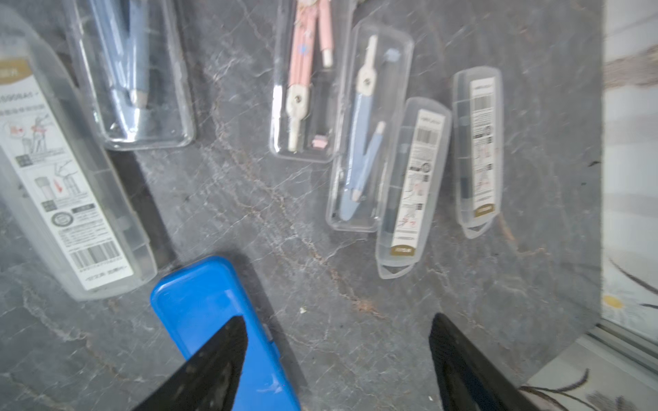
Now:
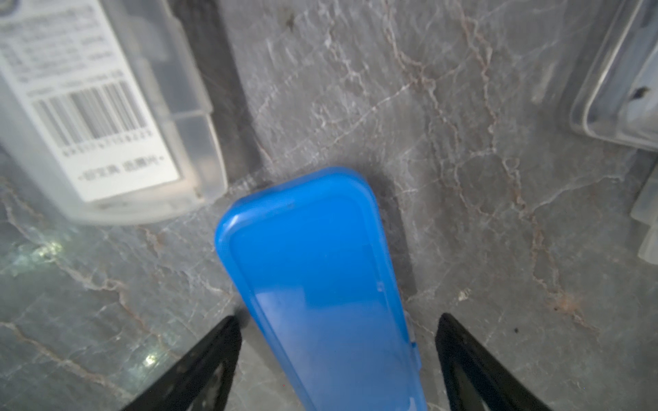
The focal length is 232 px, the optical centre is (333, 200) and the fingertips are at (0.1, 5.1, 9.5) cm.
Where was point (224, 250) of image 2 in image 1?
[155, 304]
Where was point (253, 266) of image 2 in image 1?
[171, 310]
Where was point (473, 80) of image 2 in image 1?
[277, 209]
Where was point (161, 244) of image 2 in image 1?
[117, 306]
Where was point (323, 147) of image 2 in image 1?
[208, 245]
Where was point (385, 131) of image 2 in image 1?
[239, 234]
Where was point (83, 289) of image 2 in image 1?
[62, 341]
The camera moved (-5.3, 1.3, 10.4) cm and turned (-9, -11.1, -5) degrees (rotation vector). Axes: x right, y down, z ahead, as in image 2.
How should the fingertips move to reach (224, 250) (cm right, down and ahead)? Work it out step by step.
Same point in image 1: (155, 304)
Lens distortion: small
Without the rotation = (155, 304) rotated by (9, 11.1, 5) degrees = (219, 242)
Shift in y = 242 - 250 = -8 px, too small to triangulate
Depth by eye: about 7.5 cm
Right of the camera = (x - centre x) * depth / focal length = (224 - 333) * 7.5 / 232 = -3.5 cm
Down from the camera = (y - centre y) * depth / focal length = (250 - 200) * 7.5 / 232 = 1.6 cm
From the fingertips = (right, down, depth) - fingertips = (-3.5, 1.6, 7.5) - (0.1, 5.1, 9.5) = (-3.6, -3.5, -2.0) cm
Would the fingertips close on that exact spot? no
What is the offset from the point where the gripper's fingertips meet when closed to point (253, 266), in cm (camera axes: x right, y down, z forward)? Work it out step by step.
Same point in image 1: (171, 310)
Lens distortion: small, but non-square pixels can throw off triangulation
Depth by eye: about 7.8 cm
Right of the camera = (x - centre x) * depth / focal length = (253 - 333) * 7.8 / 232 = -2.7 cm
Down from the camera = (y - centre y) * depth / focal length = (266 - 200) * 7.8 / 232 = 2.2 cm
From the fingertips = (right, down, depth) - fingertips = (-2.7, 2.2, 7.8) - (0.1, 5.1, 9.5) = (-2.8, -2.9, -1.7) cm
Would the fingertips close on that exact spot? no
